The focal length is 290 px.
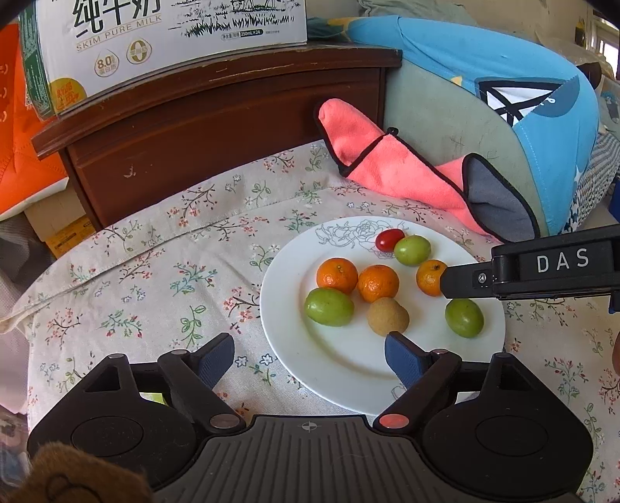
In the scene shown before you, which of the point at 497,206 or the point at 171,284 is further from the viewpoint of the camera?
the point at 497,206

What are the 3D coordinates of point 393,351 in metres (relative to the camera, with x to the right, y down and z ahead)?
(0.039, 0.040, 0.128)

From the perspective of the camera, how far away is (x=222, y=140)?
1.053ft

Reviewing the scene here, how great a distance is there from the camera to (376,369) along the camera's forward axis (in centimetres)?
19.3

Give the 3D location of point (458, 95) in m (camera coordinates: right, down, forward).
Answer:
(0.198, -0.230, 0.300)

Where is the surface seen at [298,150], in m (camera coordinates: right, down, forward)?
(-0.017, -0.158, 0.368)

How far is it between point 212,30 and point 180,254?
28.5 cm

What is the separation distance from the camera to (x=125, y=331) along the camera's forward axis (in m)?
0.223

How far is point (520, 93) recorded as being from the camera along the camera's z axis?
220 millimetres

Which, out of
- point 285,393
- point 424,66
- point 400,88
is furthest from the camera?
point 400,88

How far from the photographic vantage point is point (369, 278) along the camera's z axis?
8.76 inches

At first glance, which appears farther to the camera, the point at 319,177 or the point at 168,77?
the point at 319,177

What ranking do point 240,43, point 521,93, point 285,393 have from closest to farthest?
point 285,393, point 521,93, point 240,43

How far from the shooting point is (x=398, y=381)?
18.0 centimetres

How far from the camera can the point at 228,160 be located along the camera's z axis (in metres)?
0.343

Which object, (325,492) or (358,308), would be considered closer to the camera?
(325,492)

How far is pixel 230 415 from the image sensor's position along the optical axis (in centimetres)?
6.4

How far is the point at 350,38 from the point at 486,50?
278 millimetres

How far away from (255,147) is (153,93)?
0.156 metres

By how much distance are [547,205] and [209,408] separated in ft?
1.256

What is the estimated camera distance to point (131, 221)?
0.287m

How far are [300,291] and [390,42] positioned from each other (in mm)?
419
